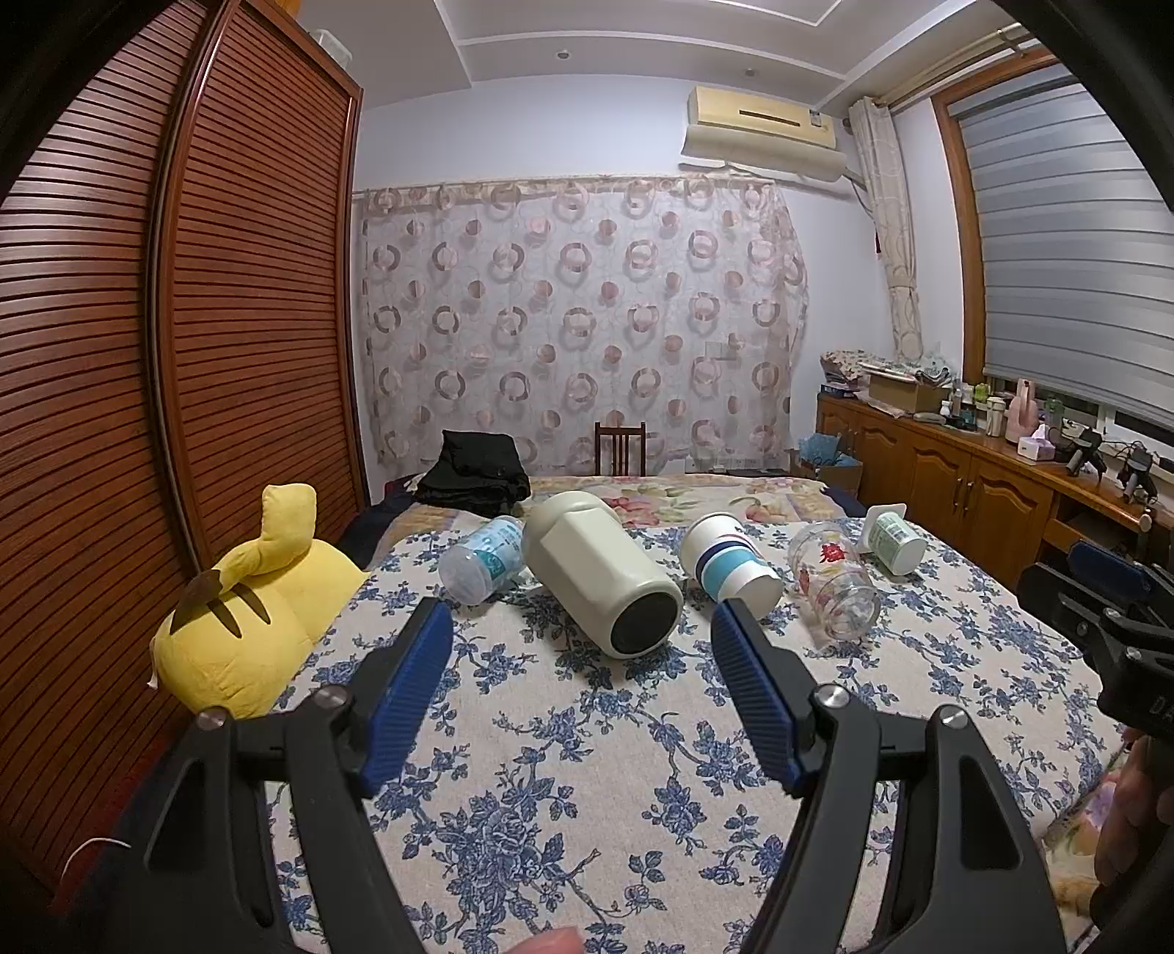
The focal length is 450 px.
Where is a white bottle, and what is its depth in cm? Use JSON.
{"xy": [475, 568], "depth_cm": 35.7}
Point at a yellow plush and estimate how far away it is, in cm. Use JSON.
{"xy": [246, 624], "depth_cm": 45.3}
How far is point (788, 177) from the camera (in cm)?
176.5
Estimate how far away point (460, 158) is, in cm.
173.9
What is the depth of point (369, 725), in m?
0.07
